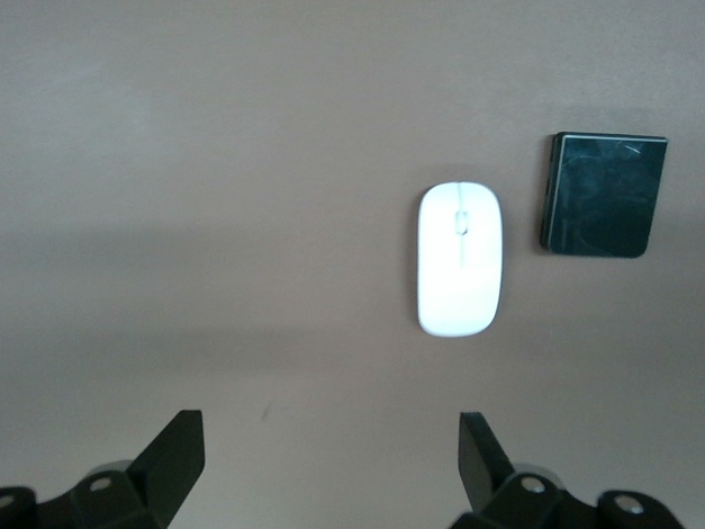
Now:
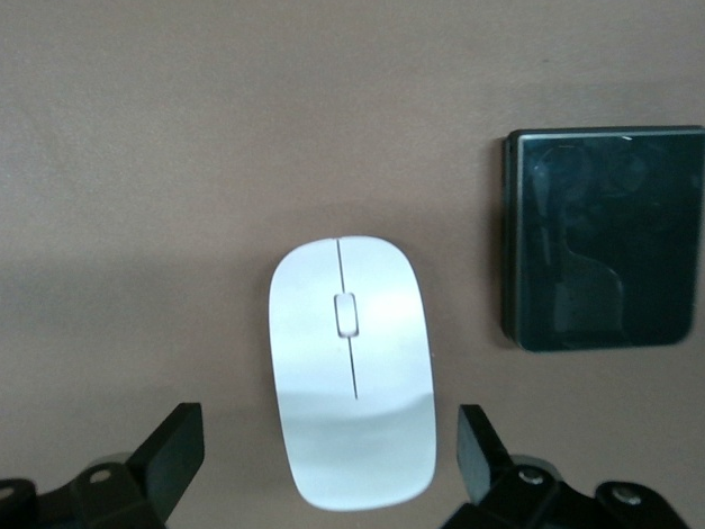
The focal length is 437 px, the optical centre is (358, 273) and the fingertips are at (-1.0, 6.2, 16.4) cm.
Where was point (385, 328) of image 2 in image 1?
[480, 232]
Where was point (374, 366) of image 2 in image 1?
[472, 251]
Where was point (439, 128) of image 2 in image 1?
[518, 126]
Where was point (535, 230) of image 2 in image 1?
[566, 188]
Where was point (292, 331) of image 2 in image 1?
[431, 227]
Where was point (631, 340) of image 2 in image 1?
[610, 253]
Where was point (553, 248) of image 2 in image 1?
[574, 199]
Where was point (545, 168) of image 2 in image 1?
[576, 154]
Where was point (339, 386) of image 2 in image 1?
[452, 259]
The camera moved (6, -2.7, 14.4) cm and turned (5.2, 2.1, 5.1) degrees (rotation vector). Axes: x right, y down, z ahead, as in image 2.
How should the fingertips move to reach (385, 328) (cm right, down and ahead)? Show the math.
Same point in image 1: (480, 232)
Lens distortion: small
Without the rotation = (480, 232) rotated by (-5.2, -2.1, -5.1) degrees = (460, 262)
Parallax in x = 460 − 385 = 75 px
Pixels from centre = 460 − 358 = 102 px
Depth = (focal length × move right − pixels from centre × move ahead) ÷ parallax = (437 × 6 − 102 × 14.4) ÷ 75 = (2622 − 1468.8) ÷ 75 = 1153.2 ÷ 75 = 15.4 cm
Right of the camera = (x − centre x) × depth ÷ focal length = (385 − 358) × 15.4 ÷ 437 = 1.0 cm
Down from the camera = (y − centre y) × depth ÷ focal length = (328 − 273) × 15.4 ÷ 437 = 1.9 cm
From the fingertips = (right, down, depth) − fingertips = (1.0, 1.9, 15.4) − (-1.0, 6.2, 16.4) = (2.0, -4.3, -1.0) cm
Between the fingers? no
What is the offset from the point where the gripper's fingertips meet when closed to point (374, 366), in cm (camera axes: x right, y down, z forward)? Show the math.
Same point in image 1: (472, 251)
Lens distortion: small
Without the rotation = (472, 251) rotated by (-5.2, -2.1, -5.1) degrees = (454, 281)
Parallax in y = 281 − 366 = -85 px
Pixels from centre = 281 − 273 = 8 px
Depth = (focal length × move down − pixels from centre × move ahead) ÷ parallax = (437 × (-2.7) − 8 × 14.4) ÷ (-85) = (-1179.9 − 115.2) ÷ (-85) = -1295.1 ÷ (-85) = 15.2 cm
Right of the camera = (x − centre x) × depth ÷ focal length = (374 − 358) × 15.2 ÷ 437 = 0.6 cm
Down from the camera = (y − centre y) × depth ÷ focal length = (366 − 273) × 15.2 ÷ 437 = 3.2 cm
From the fingertips = (right, down, depth) − fingertips = (0.6, 3.2, 15.2) − (-1.0, 6.2, 16.4) = (1.6, -3.0, -1.2) cm
Between the fingers? no
